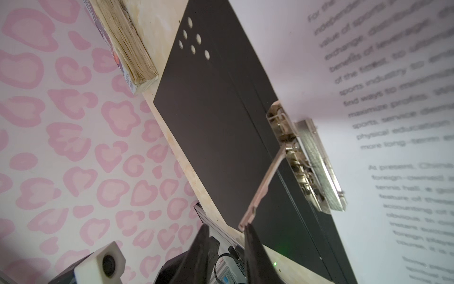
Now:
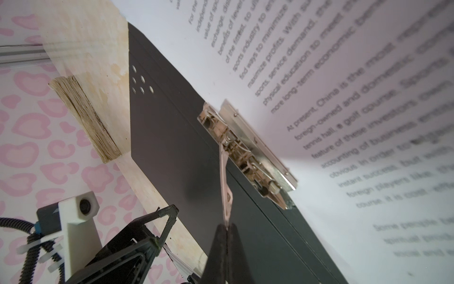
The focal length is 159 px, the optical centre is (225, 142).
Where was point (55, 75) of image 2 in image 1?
out of view
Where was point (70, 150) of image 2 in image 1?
[86, 75]
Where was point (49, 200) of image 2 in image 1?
[63, 137]
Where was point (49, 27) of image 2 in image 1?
out of view
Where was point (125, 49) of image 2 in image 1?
out of view
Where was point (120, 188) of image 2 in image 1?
[149, 135]
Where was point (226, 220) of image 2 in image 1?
moved
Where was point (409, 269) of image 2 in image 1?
out of view
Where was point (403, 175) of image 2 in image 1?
out of view
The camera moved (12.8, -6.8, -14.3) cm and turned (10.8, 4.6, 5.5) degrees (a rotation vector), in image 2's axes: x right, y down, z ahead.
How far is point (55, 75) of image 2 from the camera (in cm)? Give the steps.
Same point in image 1: out of view, so can't triangulate
Depth by eye ≈ 50.1 cm
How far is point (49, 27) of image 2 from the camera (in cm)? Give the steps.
Same point in image 1: out of view, so can't triangulate
Depth by eye ≈ 30.5 cm
